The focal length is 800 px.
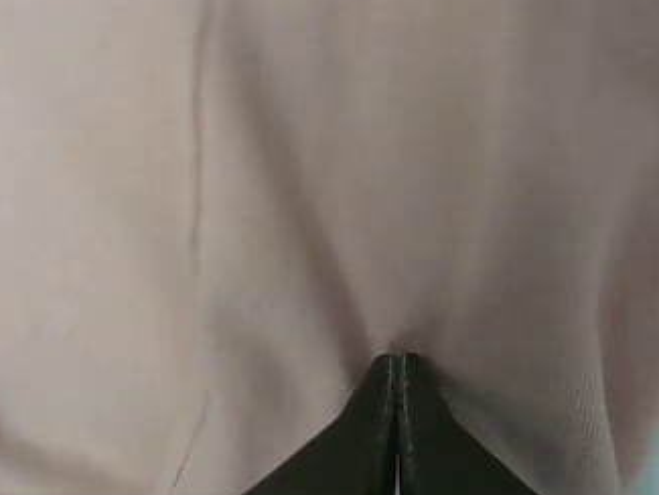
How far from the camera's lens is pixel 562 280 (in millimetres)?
127

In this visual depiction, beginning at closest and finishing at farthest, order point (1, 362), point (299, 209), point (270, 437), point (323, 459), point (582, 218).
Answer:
point (323, 459), point (582, 218), point (299, 209), point (270, 437), point (1, 362)

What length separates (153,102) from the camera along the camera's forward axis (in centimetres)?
15.4

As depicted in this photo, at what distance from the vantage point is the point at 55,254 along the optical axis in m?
0.181

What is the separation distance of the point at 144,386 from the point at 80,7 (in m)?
0.082

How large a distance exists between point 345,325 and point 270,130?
0.127 feet

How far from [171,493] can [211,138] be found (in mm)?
93

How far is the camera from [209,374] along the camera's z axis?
0.560 feet

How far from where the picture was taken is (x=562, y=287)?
0.128 m

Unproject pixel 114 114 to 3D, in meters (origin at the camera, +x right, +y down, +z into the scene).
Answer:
(-0.041, -0.026, 0.159)

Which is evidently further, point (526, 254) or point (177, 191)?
point (177, 191)

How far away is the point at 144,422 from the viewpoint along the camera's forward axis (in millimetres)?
189

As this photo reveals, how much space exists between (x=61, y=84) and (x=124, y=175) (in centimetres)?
2.2

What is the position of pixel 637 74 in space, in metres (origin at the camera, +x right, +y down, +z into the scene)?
(0.044, -0.025, 0.111)

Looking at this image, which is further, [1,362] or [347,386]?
[1,362]

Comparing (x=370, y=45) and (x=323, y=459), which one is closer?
(x=323, y=459)

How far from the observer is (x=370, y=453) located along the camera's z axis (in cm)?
9.5

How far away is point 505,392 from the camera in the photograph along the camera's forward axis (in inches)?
5.54

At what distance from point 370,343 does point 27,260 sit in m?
0.085

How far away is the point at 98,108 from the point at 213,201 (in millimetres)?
31

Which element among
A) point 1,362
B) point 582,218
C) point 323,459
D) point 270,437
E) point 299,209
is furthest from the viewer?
point 1,362

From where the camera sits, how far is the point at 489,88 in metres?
0.123

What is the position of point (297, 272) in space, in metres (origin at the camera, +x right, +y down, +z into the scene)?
(-0.006, 0.005, 0.150)
